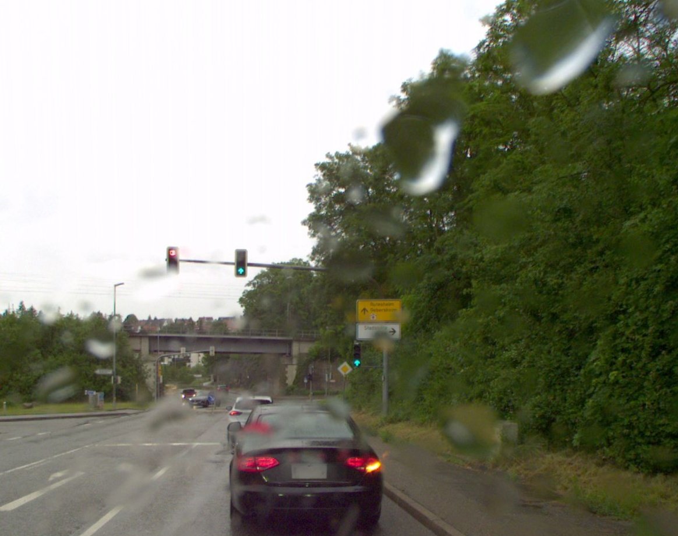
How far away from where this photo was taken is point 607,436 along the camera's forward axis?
28.4 ft

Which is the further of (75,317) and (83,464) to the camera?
(75,317)

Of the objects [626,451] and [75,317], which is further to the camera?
[75,317]

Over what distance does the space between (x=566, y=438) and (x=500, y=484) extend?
178 centimetres

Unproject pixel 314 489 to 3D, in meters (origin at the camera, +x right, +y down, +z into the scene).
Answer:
(-0.26, 2.23, 5.55)

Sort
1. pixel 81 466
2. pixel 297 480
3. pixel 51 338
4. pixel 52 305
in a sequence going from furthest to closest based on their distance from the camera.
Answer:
pixel 52 305 > pixel 51 338 > pixel 81 466 > pixel 297 480

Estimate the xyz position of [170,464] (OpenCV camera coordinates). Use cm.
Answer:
(-357, 403, 1105)

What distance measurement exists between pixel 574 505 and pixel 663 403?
1673 mm

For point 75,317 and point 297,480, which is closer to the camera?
point 297,480

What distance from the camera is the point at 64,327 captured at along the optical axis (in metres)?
65.8

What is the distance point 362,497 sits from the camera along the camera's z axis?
18.3ft

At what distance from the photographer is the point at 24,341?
183ft

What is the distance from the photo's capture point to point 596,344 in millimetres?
8943

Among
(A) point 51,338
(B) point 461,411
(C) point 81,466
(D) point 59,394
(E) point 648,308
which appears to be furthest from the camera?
(A) point 51,338

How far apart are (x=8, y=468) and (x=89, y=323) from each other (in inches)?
2211

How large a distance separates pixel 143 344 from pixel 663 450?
7200 centimetres

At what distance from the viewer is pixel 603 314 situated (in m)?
10.00

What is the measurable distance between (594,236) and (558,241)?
146 centimetres

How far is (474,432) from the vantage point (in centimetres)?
1370

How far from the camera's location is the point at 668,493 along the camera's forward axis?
7103 millimetres

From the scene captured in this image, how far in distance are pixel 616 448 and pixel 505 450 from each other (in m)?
2.43

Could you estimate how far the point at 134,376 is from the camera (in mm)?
60478

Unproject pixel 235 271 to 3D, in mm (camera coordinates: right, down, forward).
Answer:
(-3803, 128, 20322)
